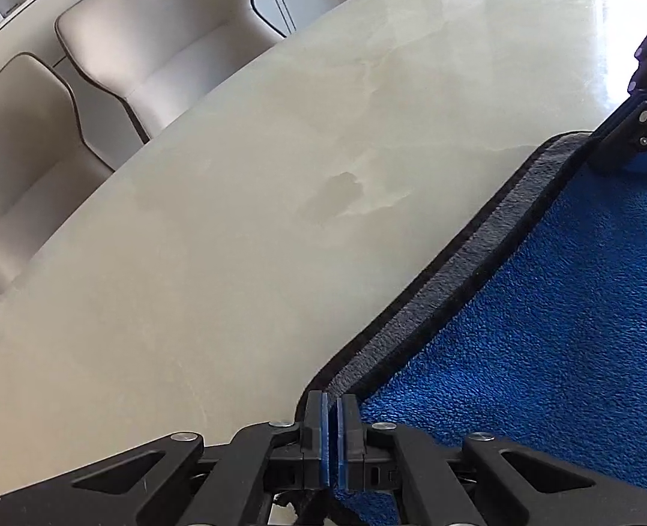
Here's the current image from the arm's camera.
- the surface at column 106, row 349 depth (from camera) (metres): 0.270
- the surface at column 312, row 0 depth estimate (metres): 1.245
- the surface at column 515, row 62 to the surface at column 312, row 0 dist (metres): 1.160
